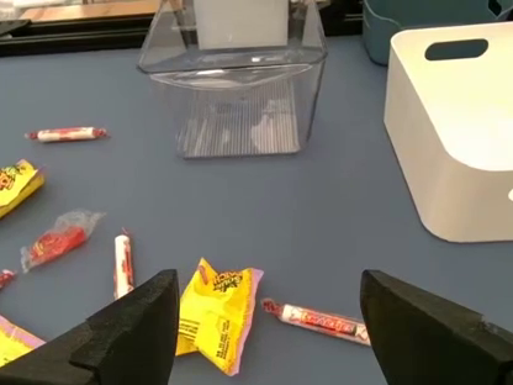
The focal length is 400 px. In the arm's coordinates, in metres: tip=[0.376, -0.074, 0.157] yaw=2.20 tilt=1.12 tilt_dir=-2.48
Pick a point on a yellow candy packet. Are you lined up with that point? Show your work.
Yellow candy packet: at (220, 295)
Going straight down, the gripper lands: below the image
Error right in the image ≈ -0.030 m
Error up in the image ≈ 0.092 m
Image right, in the arm's axes = (cos(yaw), sin(yaw)) = (cos(2.20), sin(2.20)) = (-0.589, 0.808)
Image up, in the arm's axes = (-sin(yaw), cos(yaw)) = (-0.808, -0.589)
Move = error right · image right + error up · image up = -0.030 · (-0.589, 0.808) + 0.092 · (-0.808, -0.589) = (-0.057, -0.078) m
Goal = tip + move = (0.376, -0.074) + (-0.057, -0.078) = (0.319, -0.152) m
Length of the move = √((-0.057)² + (-0.078)²) = 0.097 m
Lined up (within 0.02 m)? 0.097 ≥ 0.02, so no
